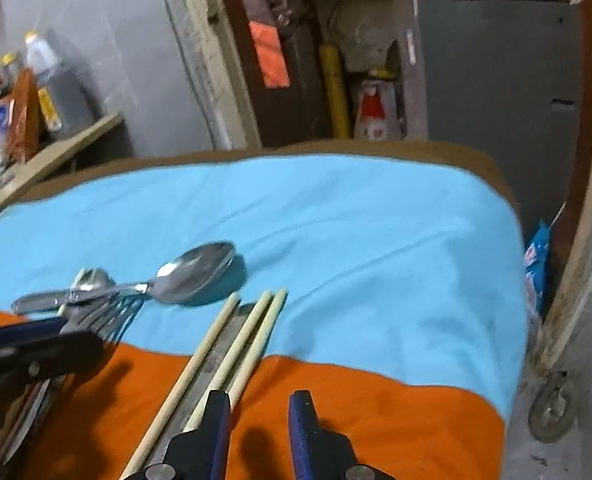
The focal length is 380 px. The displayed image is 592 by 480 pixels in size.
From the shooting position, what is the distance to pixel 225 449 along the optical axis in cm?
8.9

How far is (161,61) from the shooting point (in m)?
0.627

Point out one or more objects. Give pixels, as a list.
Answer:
- floor (569, 447)

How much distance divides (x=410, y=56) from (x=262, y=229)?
0.997 meters

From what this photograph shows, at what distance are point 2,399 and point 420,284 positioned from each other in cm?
18.0

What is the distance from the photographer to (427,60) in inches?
32.35

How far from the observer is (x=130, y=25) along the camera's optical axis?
58.6 centimetres

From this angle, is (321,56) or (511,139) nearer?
(511,139)

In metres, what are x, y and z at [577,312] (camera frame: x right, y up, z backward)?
(0.660, -0.131, -0.699)

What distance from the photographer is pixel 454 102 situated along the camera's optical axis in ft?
2.844

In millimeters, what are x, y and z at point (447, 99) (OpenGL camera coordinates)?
(384, 366, -868)

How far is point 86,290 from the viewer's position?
8.24 inches

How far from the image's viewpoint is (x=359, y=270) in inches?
7.20

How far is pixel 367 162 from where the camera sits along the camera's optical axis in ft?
0.797

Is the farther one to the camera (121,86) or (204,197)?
(121,86)

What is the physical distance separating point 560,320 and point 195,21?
99.8cm

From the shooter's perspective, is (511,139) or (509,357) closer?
(509,357)

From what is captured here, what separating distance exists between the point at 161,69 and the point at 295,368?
2.168 ft
